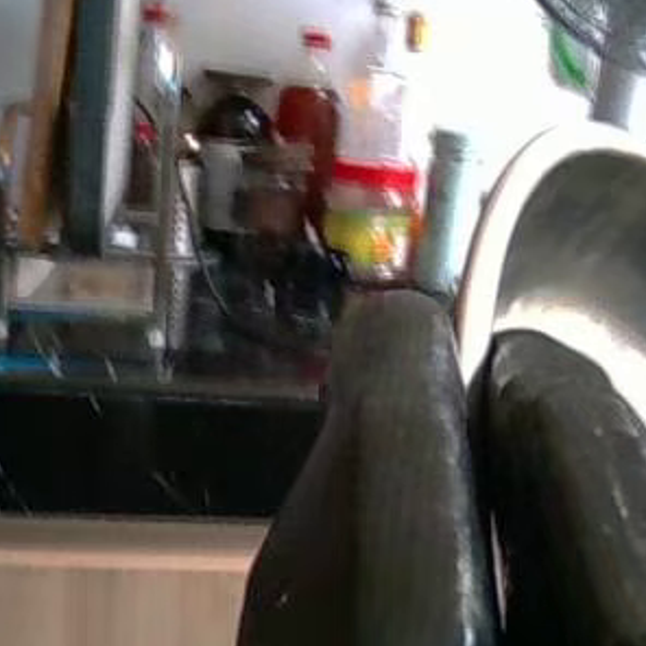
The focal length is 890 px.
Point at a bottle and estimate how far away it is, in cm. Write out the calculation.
Position in the image: (310, 112)
Edge pixels: (278, 126), (337, 126)
Span in pixels = 337 − 278 = 59 px
Physical span ≈ 6.5 cm
Distance from the camera = focal length × physical span ÷ span in pixels = 890 × 6.5 ÷ 59 = 98.1 cm
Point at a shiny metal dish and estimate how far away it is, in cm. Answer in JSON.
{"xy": [609, 254], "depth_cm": 18.3}
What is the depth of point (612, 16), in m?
0.617
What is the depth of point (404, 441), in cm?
6.7
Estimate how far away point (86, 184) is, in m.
0.567
